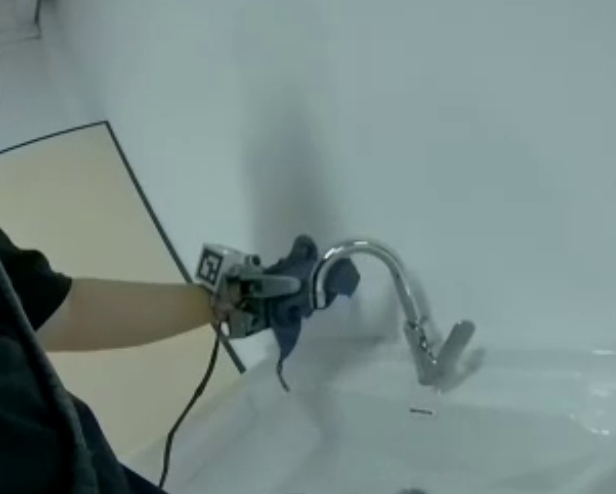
Prompt: What is the distance between the camera and the surface at [414, 382], in m?
Response: 0.471 m.

Prompt: Work out how far the surface at [293, 464] is from the camera's viewpoint. Use m.
Response: 0.516 m.

Prompt: Compare the depth of the surface at [479, 91] and the surface at [224, 382]; which is closer to the camera?
Response: The surface at [479, 91].

